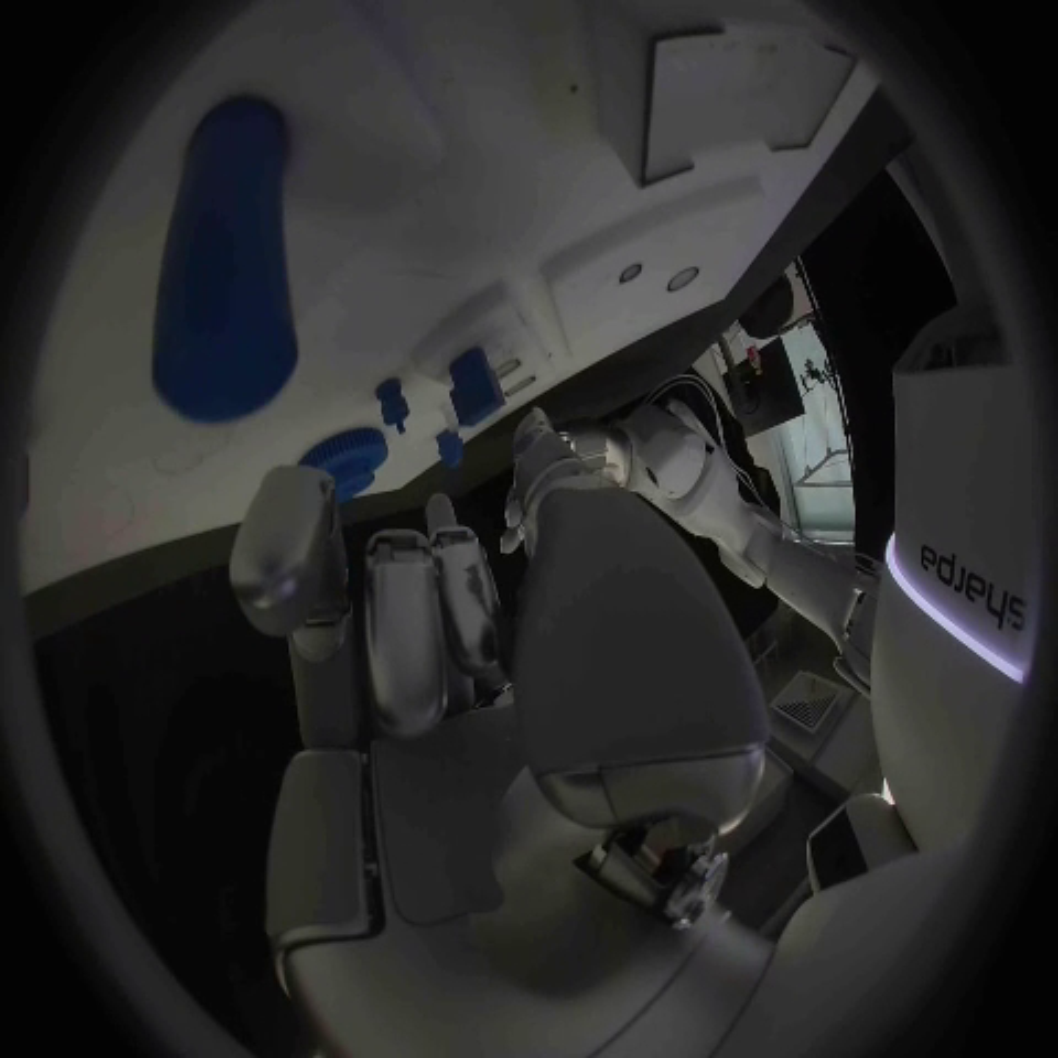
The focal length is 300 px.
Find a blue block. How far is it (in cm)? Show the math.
Position in the image: (474, 386)
Edge pixels: (452, 398), (495, 376)
Span in the image = sqrt((495 - 452)**2 + (398 - 376)**2) = 48 px
Real span ~ 2.2 cm
Distance = focal length * real span / span in the image = 300 * 2.2 / 48 = 13.8 cm
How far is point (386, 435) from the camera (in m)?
0.19
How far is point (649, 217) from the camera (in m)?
0.09
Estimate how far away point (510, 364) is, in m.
0.17
